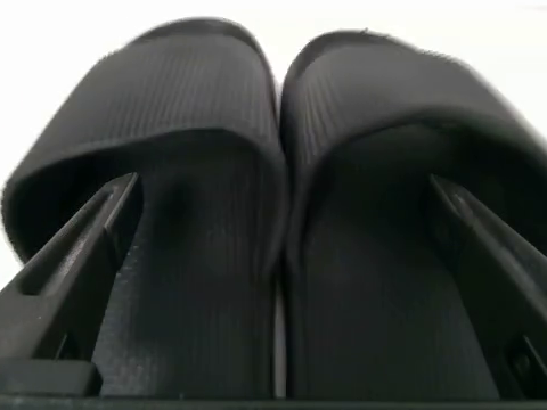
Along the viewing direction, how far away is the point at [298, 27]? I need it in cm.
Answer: 22.5 cm
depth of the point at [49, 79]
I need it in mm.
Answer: 240 mm
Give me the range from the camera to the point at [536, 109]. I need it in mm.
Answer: 236 mm
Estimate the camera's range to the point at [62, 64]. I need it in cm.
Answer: 23.8 cm
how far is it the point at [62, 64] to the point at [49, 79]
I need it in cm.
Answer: 1.3 cm
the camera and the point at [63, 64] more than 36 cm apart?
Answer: no
